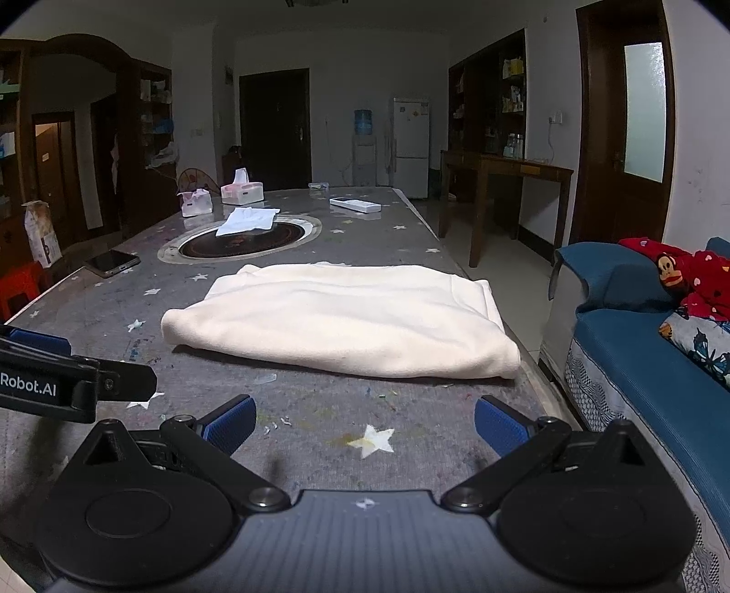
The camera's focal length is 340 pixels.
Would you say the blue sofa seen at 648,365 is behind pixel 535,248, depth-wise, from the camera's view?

nope

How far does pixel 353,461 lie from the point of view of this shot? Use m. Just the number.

0.175

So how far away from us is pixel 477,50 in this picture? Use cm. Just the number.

298.2

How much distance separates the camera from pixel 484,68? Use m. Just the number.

3.081

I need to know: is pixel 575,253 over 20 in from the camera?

yep

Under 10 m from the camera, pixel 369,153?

yep

